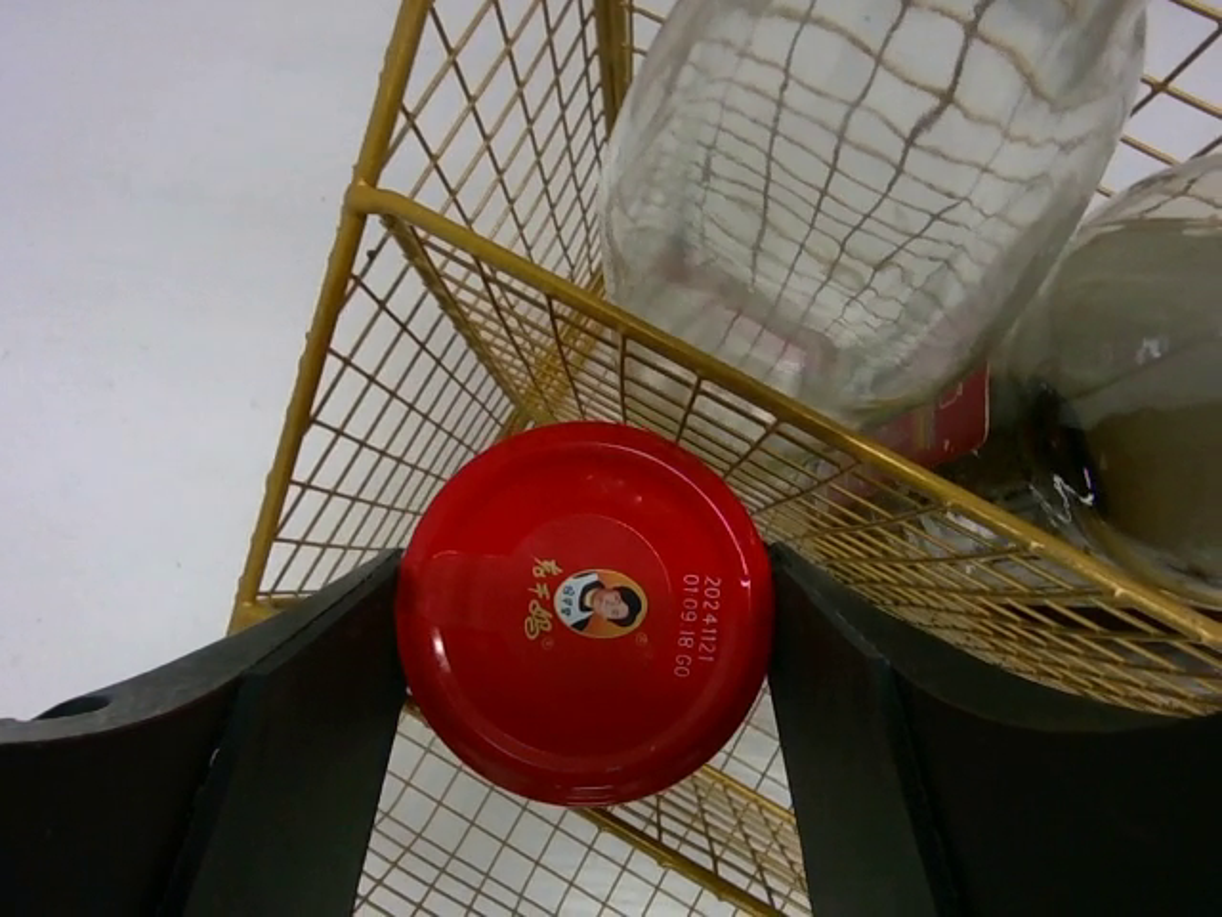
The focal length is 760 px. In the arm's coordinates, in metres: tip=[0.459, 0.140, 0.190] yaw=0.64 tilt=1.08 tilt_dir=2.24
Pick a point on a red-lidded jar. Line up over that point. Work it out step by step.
Red-lidded jar: pixel (587, 583)
Where the gripper would land: (588, 561)
Gap right in the image ≈ 0.003 m
Gap up in the image ≈ -0.006 m
Image right, in the arm's axes = (cos(yaw), sin(yaw)) = (cos(0.64), sin(0.64)) = (0.802, 0.597)
Image up, in the arm's axes = (-sin(yaw), cos(yaw)) = (-0.597, 0.802)
Move = gap right * image right + gap up * image up = 0.003 * (0.802, 0.597) + (-0.006) * (-0.597, 0.802) = (0.006, -0.003) m
Goal = tip + move = (0.459, 0.140) + (0.006, -0.003) = (0.465, 0.137) m
Distance to move = sqrt(0.006^2 + (-0.003)^2) = 0.007 m
Lined up before moving (within 0.02 m)? 0.007 < 0.02, so yes
